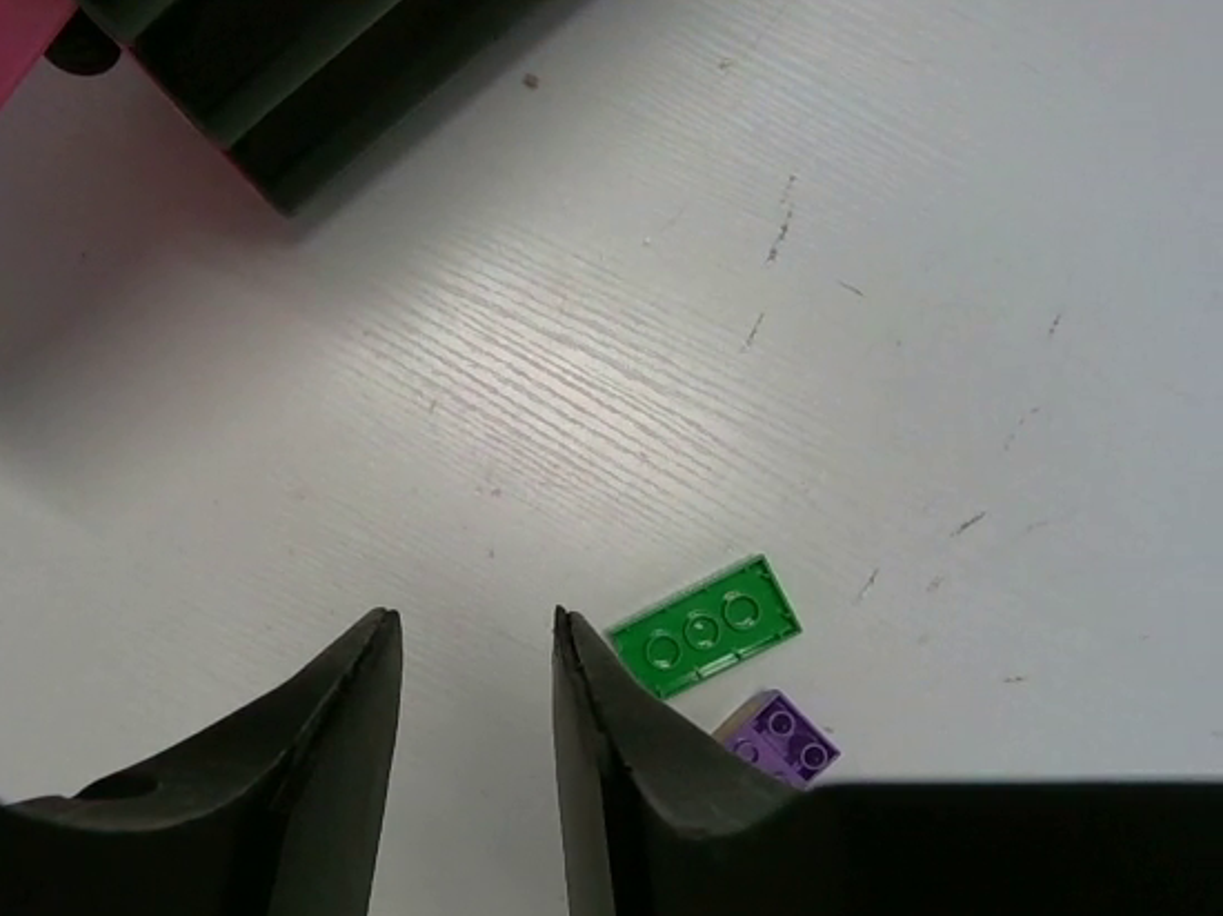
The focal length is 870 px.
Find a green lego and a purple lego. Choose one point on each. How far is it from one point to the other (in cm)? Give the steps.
Green lego: pixel (717, 625), depth ≈ 31.9 cm
Purple lego: pixel (766, 732), depth ≈ 30.8 cm
Offset in the image plane ≈ 4.0 cm
Depth offset = 31.9 - 30.8 = 1.1 cm
Distance = √(offset in the image plane² + depth offset²) = √(4.0² + 1.1²) = 4.1 cm
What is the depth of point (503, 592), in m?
0.332
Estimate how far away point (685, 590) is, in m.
0.322
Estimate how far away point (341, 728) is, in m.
0.099
